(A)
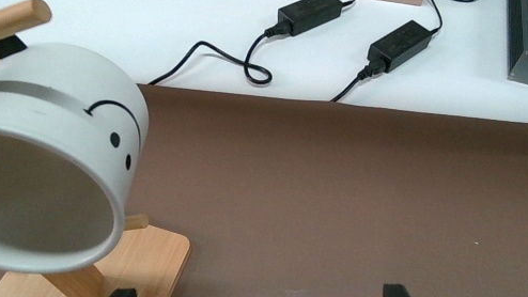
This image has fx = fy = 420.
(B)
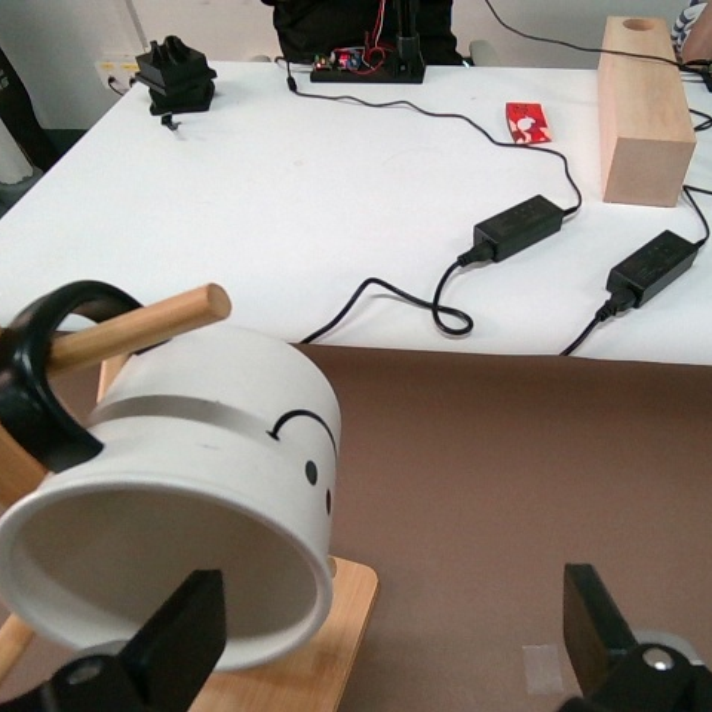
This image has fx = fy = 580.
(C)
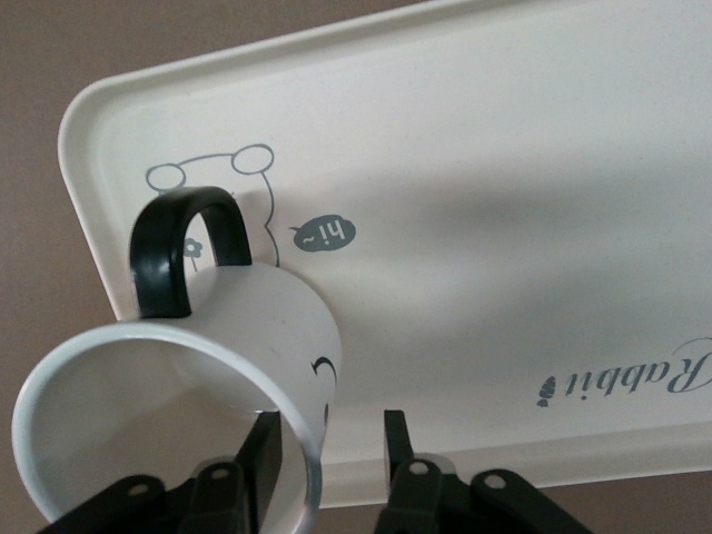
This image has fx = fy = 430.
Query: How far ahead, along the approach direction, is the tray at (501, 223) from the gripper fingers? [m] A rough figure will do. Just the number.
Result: 0.03
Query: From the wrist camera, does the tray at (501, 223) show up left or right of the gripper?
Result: right
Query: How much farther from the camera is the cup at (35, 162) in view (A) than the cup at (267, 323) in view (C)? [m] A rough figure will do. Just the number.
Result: 0.08
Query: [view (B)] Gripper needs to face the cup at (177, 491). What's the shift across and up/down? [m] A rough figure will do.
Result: left by 0.06 / up by 0.03
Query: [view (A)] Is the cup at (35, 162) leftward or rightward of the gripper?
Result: left
